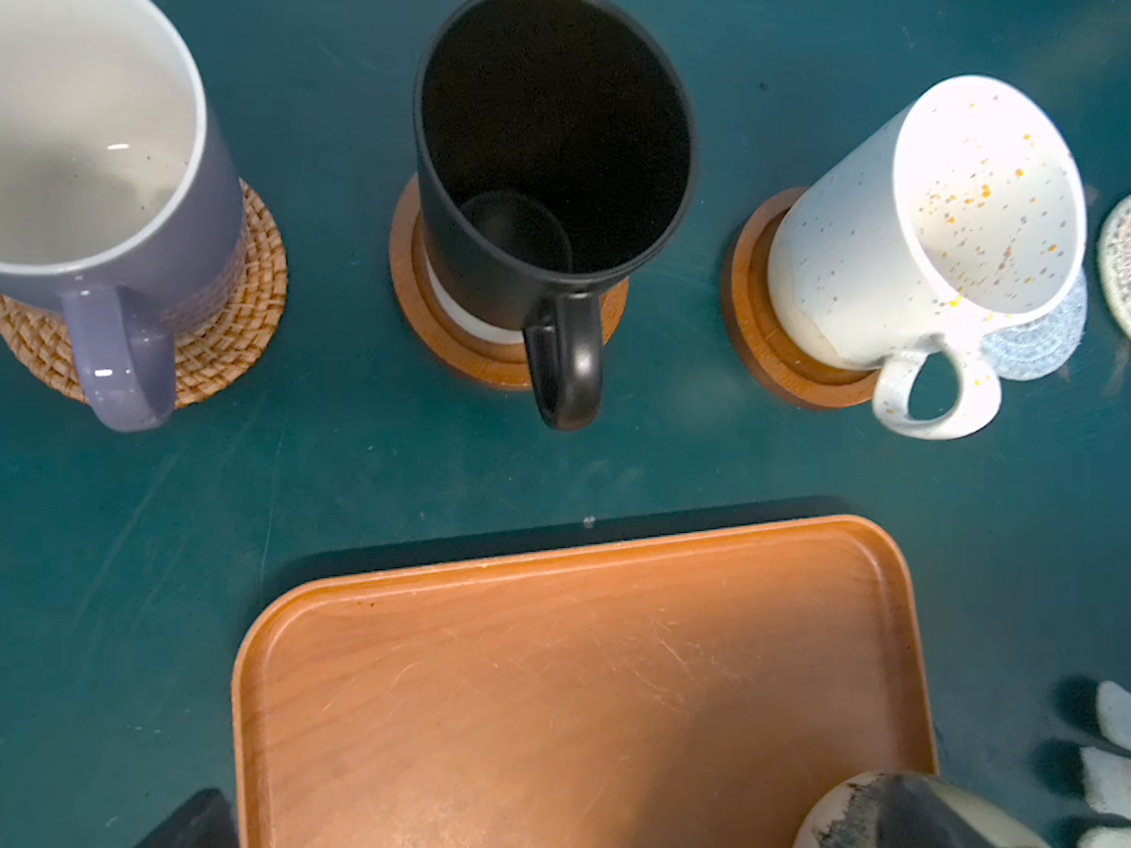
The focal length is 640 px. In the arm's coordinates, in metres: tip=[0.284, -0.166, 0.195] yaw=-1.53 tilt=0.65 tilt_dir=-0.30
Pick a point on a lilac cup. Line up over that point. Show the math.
Lilac cup: at (42, 127)
Where the gripper would land: (436, 633)
Error right in the picture ≈ -0.140 m
Error up in the picture ≈ 0.170 m
Picture right, in the arm's axes = (cos(yaw), sin(yaw)) = (cos(-1.53), sin(-1.53)) = (0.041, -0.999)
Picture up, in the arm's axes = (-sin(yaw), cos(yaw)) = (0.999, 0.041)
Move = error right * picture right + error up * picture up = -0.140 * (0.041, -0.999) + 0.170 * (0.999, 0.041) = (0.164, 0.147) m
New position = tip + move = (0.284, -0.166) + (0.164, 0.147) = (0.448, -0.019) m
Distance to move = sqrt(0.164^2 + 0.147^2) = 0.220 m
Lined up before moving (within 0.02 m)? 0.220 >= 0.02, so no
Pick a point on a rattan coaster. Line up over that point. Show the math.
Rattan coaster: at (231, 327)
Where the gripper would land: (436, 633)
Error right in the picture ≈ -0.083 m
Error up in the picture ≈ 0.115 m
Picture right, in the arm's axes = (cos(yaw), sin(yaw)) = (cos(-1.53), sin(-1.53)) = (0.041, -0.999)
Picture up, in the arm's axes = (-sin(yaw), cos(yaw)) = (0.999, 0.041)
Move = error right * picture right + error up * picture up = -0.083 * (0.041, -0.999) + 0.115 * (0.999, 0.041) = (0.111, 0.088) m
New position = tip + move = (0.284, -0.166) + (0.111, 0.088) = (0.395, -0.078) m
Distance to move = sqrt(0.111^2 + 0.088^2) = 0.142 m
Lined up before moving (within 0.02 m)? 0.142 >= 0.02, so no
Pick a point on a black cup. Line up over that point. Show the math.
Black cup: at (540, 156)
Where the gripper would land: (436, 633)
Error right in the picture ≈ 0.034 m
Error up in the picture ≈ 0.178 m
Picture right, in the arm's axes = (cos(yaw), sin(yaw)) = (cos(-1.53), sin(-1.53)) = (0.041, -0.999)
Picture up, in the arm's axes = (-sin(yaw), cos(yaw)) = (0.999, 0.041)
Move = error right * picture right + error up * picture up = 0.034 * (0.041, -0.999) + 0.178 * (0.999, 0.041) = (0.179, -0.027) m
New position = tip + move = (0.284, -0.166) + (0.179, -0.027) = (0.463, -0.193) m
Distance to move = sqrt(0.179^2 + (-0.027)^2) = 0.181 m
Lined up before moving (within 0.02 m)? 0.181 >= 0.02, so no
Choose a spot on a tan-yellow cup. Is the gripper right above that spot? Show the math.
Tan-yellow cup: at (855, 829)
Where the gripper would land: (436, 633)
Error right in the picture ≈ 0.159 m
Error up in the picture ≈ -0.069 m
Picture right, in the arm's axes = (cos(yaw), sin(yaw)) = (cos(-1.53), sin(-1.53)) = (0.041, -0.999)
Picture up, in the arm's axes = (-sin(yaw), cos(yaw)) = (0.999, 0.041)
Move = error right * picture right + error up * picture up = 0.159 * (0.041, -0.999) + (-0.069) * (0.999, 0.041) = (-0.062, -0.162) m
New position = tip + move = (0.284, -0.166) + (-0.062, -0.162) = (0.222, -0.328) m
Distance to move = sqrt((-0.062)^2 + (-0.162)^2) = 0.173 m
Lined up (within 0.02 m)? 0.173 >= 0.02, so no
